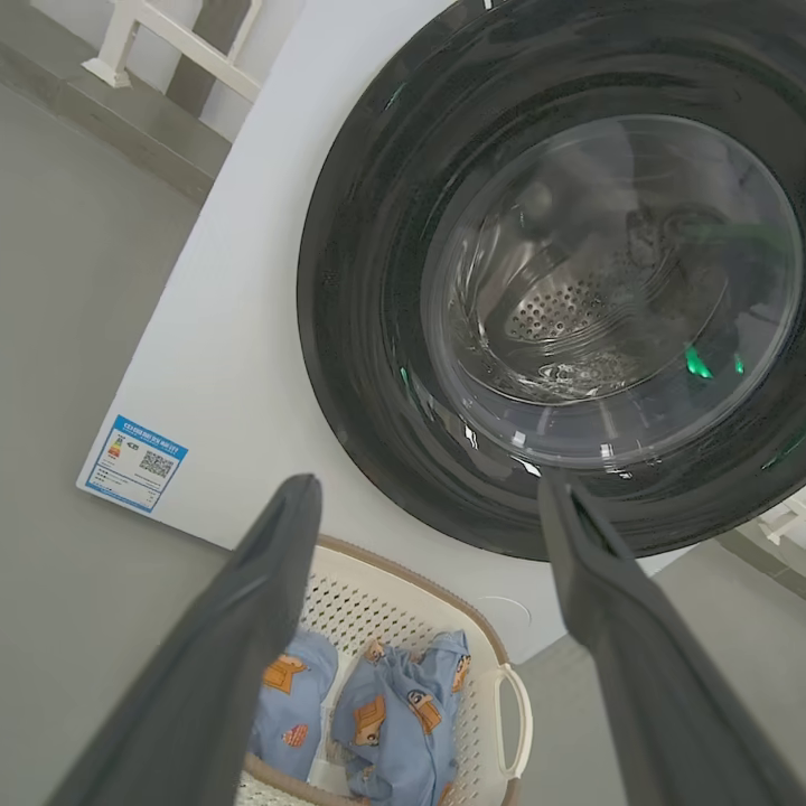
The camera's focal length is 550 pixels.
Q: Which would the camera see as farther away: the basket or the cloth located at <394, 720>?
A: basket
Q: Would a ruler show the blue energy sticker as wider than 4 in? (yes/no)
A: No.
